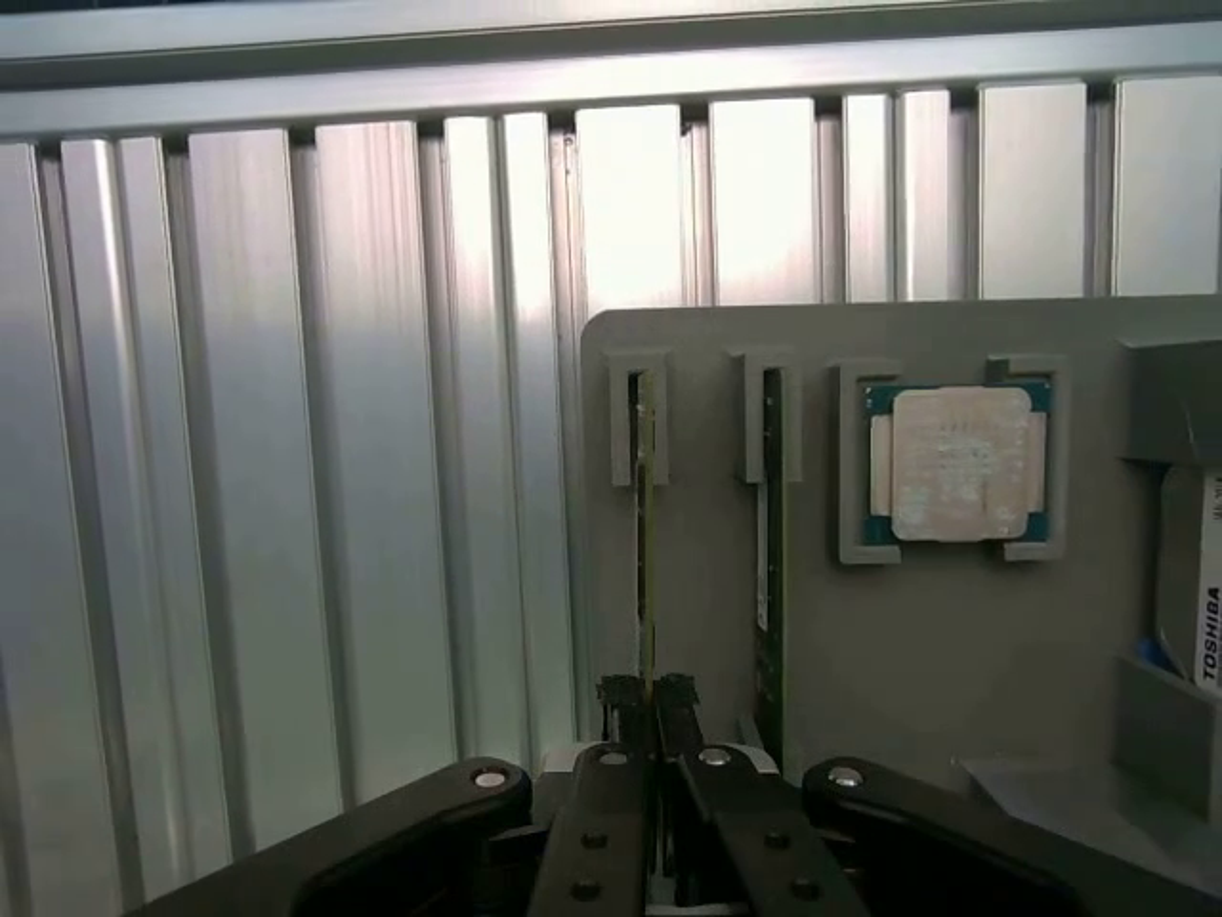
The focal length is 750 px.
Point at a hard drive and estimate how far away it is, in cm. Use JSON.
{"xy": [1198, 612], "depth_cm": 20.1}
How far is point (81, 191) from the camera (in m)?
0.233
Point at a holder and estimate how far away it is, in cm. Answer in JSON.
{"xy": [1033, 551], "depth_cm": 21.3}
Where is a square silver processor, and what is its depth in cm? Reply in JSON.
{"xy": [955, 463], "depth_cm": 20.9}
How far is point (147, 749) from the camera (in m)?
0.250
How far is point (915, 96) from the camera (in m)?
0.222
